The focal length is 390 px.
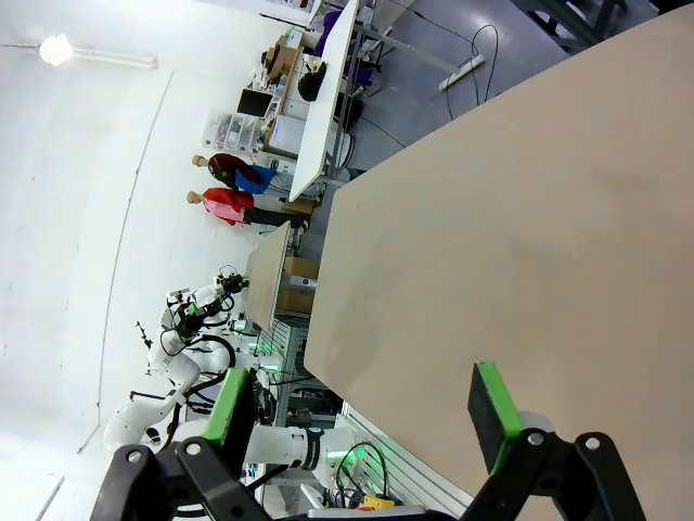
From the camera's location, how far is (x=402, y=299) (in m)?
0.745

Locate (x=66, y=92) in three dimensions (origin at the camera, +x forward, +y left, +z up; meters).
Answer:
(3.905, 3.753, 2.324)

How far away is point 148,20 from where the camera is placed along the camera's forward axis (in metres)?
3.706

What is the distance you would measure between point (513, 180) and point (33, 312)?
5.627m

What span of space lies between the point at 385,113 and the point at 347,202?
8.467ft

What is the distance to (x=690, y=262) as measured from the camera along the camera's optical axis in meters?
0.261

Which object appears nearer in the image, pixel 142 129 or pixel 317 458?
pixel 317 458

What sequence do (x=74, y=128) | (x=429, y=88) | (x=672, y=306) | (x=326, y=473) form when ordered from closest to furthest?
(x=672, y=306)
(x=326, y=473)
(x=429, y=88)
(x=74, y=128)

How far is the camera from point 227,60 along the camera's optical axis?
14.204 feet

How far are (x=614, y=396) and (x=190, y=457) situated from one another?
1.237 ft

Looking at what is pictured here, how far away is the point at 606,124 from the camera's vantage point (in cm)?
37.1

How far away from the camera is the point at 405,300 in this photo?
73.8 cm

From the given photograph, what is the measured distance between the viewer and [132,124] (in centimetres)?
434.3

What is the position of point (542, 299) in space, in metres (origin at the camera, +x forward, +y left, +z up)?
(0.432, -0.231, -0.037)

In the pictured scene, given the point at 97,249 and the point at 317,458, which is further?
the point at 97,249

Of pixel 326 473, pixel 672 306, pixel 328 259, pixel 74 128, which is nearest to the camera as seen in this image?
pixel 672 306

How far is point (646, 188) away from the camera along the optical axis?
0.315 meters

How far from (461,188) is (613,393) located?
41.8 centimetres

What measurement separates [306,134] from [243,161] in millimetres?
2644

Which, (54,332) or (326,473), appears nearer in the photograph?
(326,473)

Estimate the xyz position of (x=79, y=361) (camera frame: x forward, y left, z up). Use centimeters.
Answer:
(428.3, 358.1, -125.0)

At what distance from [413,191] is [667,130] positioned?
536mm

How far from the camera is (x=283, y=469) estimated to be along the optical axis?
1.128 metres
